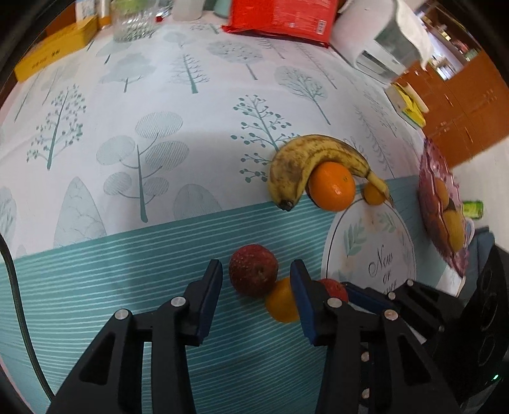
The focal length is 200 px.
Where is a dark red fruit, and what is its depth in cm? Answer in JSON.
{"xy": [253, 266], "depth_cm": 11.5}
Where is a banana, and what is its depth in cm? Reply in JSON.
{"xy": [294, 163], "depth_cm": 13.7}
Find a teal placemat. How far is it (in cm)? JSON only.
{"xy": [255, 364], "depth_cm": 11.9}
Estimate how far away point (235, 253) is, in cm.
12.6
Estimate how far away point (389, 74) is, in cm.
37.7
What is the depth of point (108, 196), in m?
0.117
